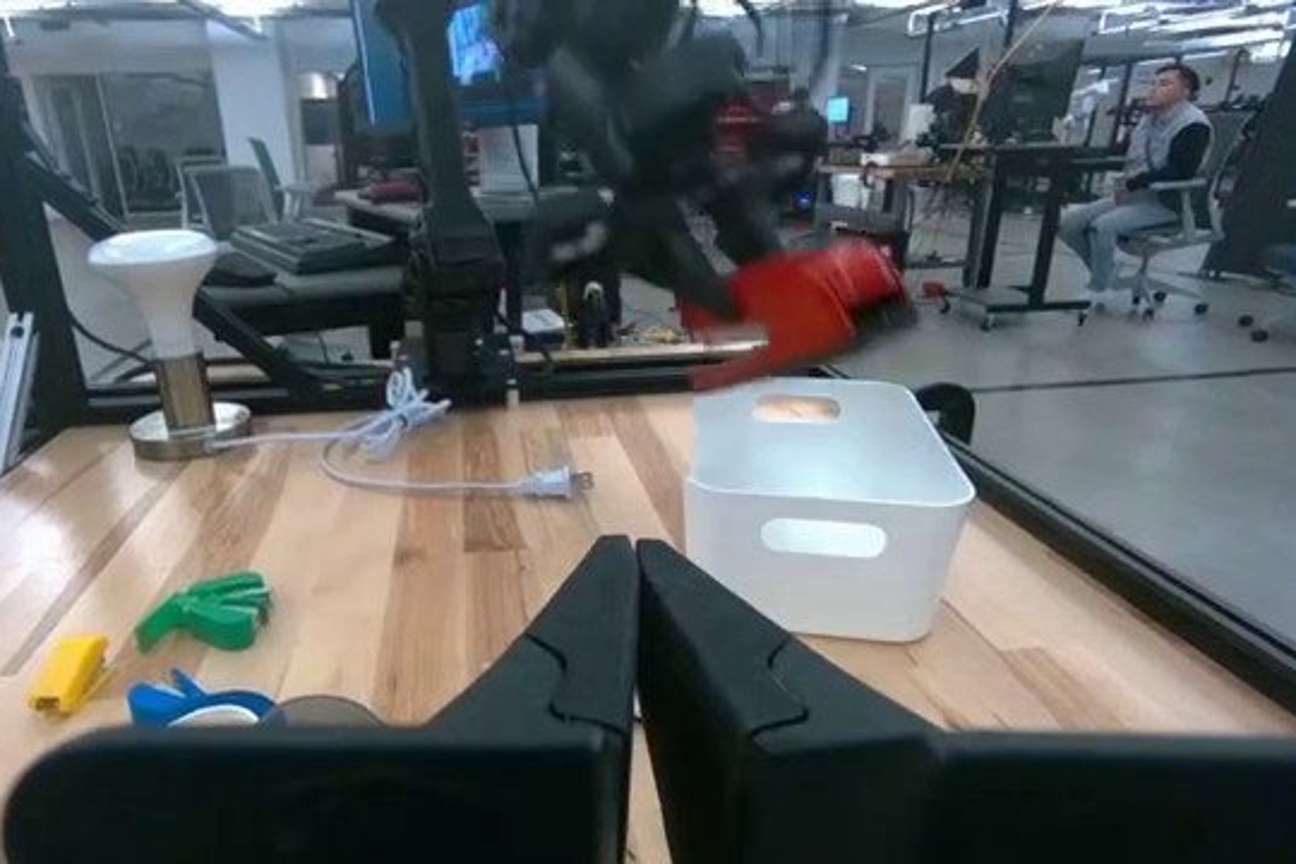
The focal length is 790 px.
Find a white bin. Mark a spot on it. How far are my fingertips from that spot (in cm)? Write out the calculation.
Where the fingertips would meet: pixel (639, 575), depth ≈ 10.9 cm
White bin: pixel (829, 500), depth ≈ 37.4 cm
Ahead = object depth - fingertip depth = 37.4 - 10.9 = 26.5 cm
Right of the fingertips ≈ 11.6 cm
Down from the fingertips ≈ 1.0 cm
Total distance = √(ahead² + right² + down²) = √(26.5² + 11.6² + 1.0²) = 28.9 cm
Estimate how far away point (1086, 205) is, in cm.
452.5
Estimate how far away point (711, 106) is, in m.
0.41
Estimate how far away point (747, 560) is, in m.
0.41
